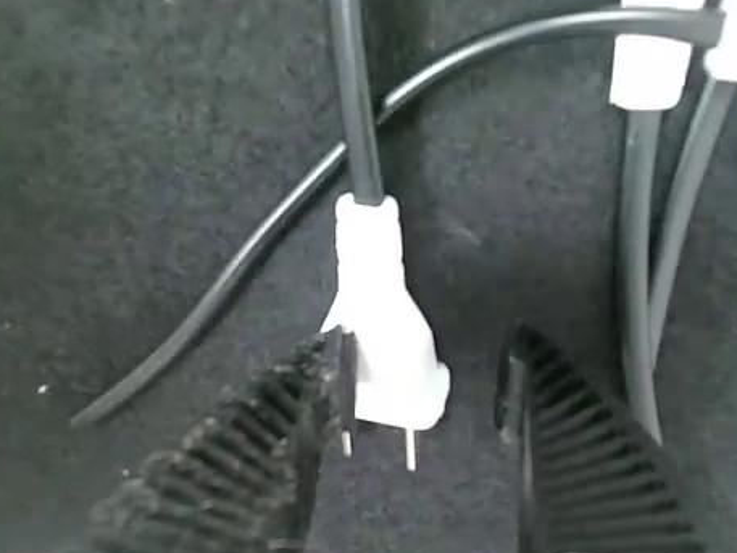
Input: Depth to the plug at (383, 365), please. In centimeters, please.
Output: It's roughly 12.0 centimeters from the lens.
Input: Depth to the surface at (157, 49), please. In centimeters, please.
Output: It's roughly 10.8 centimeters from the lens.
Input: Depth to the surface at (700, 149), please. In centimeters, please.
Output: It's roughly 10.6 centimeters from the lens.
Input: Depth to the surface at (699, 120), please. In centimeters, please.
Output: It's roughly 10.4 centimeters from the lens.
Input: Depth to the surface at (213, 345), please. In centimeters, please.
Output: It's roughly 13.4 centimeters from the lens.
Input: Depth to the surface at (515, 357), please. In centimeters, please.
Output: It's roughly 11.6 centimeters from the lens.
